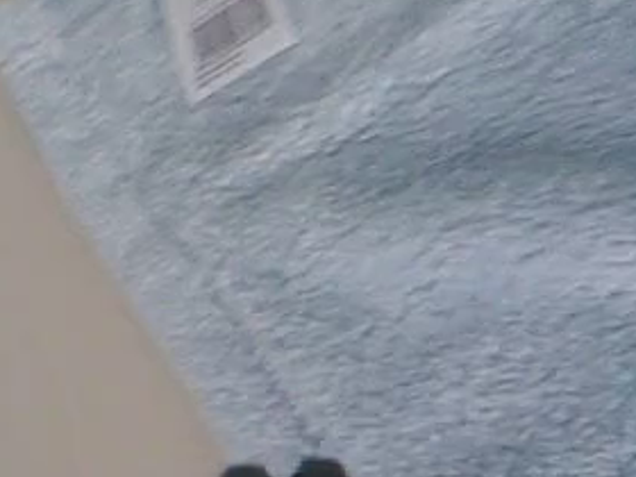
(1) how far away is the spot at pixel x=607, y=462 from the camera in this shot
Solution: Approximately 20.8 centimetres
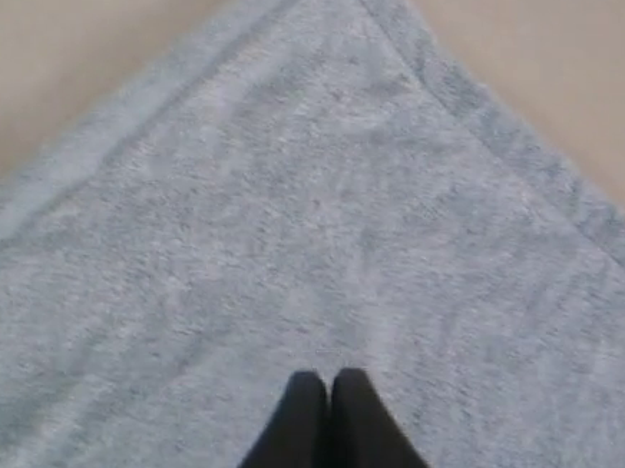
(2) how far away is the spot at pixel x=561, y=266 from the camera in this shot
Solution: Approximately 27.4 centimetres
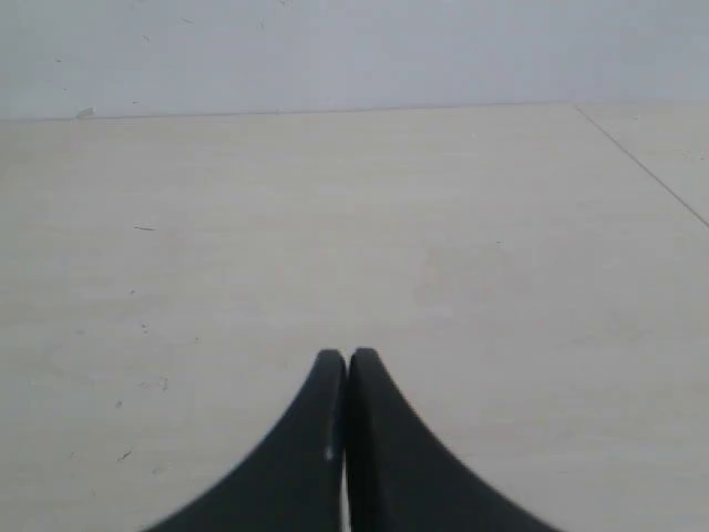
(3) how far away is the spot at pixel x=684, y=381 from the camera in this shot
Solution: Approximately 31.0 centimetres
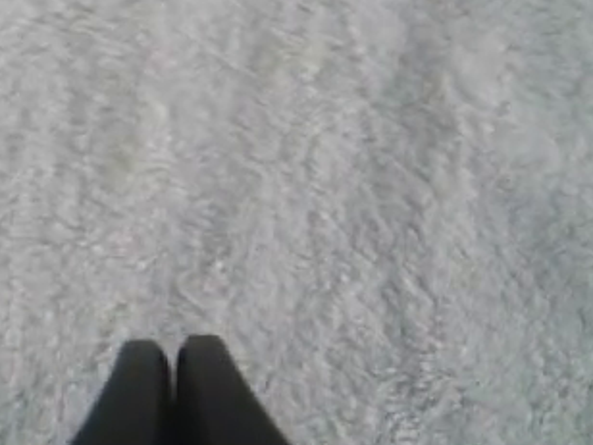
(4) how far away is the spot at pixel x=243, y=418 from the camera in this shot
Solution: Approximately 9.8 centimetres
